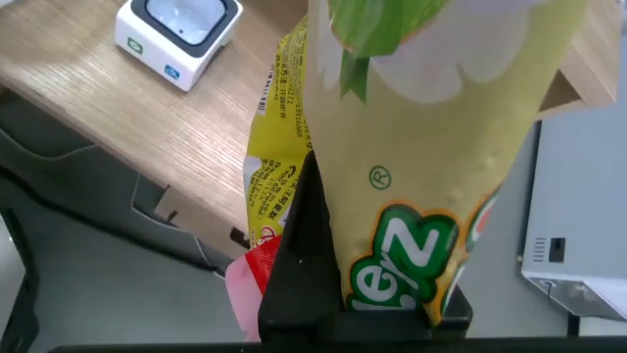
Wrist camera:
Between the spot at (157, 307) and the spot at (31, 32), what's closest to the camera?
spot at (31, 32)
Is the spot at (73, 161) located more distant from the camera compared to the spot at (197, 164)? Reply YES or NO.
YES
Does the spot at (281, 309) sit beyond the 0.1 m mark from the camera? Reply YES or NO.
NO
